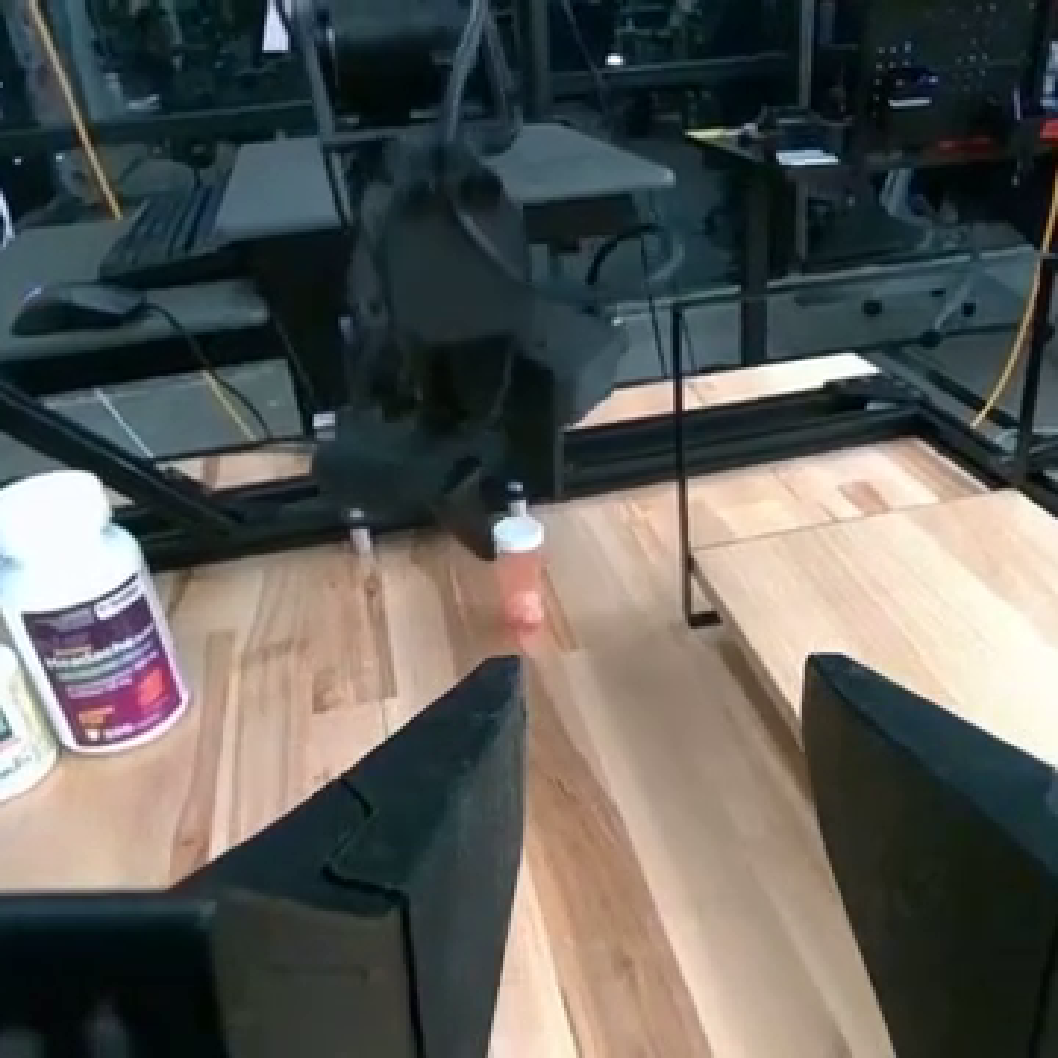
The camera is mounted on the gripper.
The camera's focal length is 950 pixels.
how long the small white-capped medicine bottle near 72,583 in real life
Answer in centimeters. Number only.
13.5
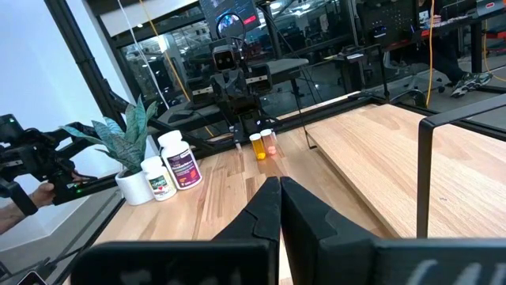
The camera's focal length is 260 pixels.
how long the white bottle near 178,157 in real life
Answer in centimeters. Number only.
13.5
